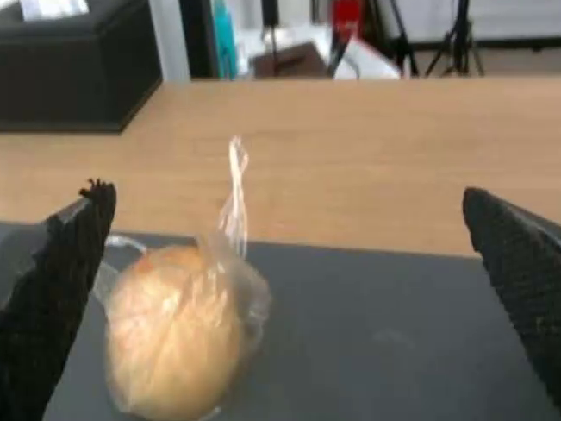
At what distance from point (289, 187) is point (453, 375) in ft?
0.579

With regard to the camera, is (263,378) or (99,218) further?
(263,378)

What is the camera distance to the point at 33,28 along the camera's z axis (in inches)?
16.97

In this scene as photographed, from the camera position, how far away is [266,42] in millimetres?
940

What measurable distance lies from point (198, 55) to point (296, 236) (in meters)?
0.444

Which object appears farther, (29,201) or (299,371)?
(29,201)

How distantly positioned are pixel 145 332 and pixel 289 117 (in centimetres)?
28.2

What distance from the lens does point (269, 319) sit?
269 mm

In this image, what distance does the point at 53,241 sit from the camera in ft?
0.292

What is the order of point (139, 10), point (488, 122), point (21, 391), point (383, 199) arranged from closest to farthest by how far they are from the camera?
point (21, 391)
point (383, 199)
point (488, 122)
point (139, 10)

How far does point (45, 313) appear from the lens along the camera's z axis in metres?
0.085

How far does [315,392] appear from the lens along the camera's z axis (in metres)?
0.233

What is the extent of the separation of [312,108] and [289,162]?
90 millimetres

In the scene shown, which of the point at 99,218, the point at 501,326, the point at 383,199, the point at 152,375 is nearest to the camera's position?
the point at 99,218

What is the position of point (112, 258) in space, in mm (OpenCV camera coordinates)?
(-131, 28, 319)

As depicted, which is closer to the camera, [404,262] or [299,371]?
[299,371]

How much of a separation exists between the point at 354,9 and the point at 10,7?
209.5cm

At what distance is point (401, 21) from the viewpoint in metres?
2.457

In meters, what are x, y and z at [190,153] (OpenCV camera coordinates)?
(-0.092, -0.044, 0.422)

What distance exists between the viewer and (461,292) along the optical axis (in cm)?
27.2

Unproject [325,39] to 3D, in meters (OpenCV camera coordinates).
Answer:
(0.113, -0.329, 1.070)

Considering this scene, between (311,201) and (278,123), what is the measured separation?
117 millimetres

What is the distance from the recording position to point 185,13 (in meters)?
0.658
